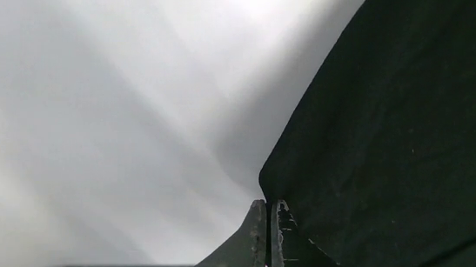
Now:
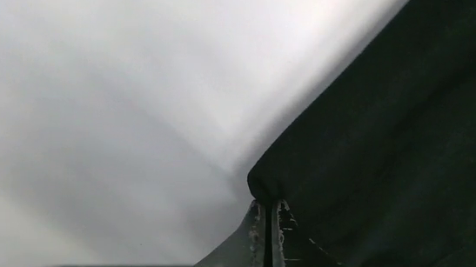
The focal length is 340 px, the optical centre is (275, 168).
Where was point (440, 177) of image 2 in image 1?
out of view
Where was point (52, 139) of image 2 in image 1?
[220, 125]
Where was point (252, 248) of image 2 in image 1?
on the gripper
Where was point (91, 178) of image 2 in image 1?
[237, 161]
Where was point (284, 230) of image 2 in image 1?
on the gripper
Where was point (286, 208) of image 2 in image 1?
on the gripper
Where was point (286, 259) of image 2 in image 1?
on the gripper
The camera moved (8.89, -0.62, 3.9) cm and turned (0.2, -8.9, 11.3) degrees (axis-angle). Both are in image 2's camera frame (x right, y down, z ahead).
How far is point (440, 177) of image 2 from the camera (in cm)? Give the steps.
Same point in image 1: out of view, so can't triangulate
Estimated depth ~ 15.1 cm
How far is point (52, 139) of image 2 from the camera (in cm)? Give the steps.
Same point in image 1: (220, 125)
Lens distortion: small
Corrected for the turn = (220, 125) rotated by (-0.2, 8.9, -11.3) degrees = (266, 133)
Shift in x = 266 - 52 = 214 px
Pixels from centre = 266 - 275 = -9 px
Depth = (focal length * move right - pixels from centre * move ahead) / shift = (340 * 8.89 - (-9) * 3.9) / 214 = (3022.6 - (-35.1)) / 214 = 3057.7 / 214 = 14.3 cm
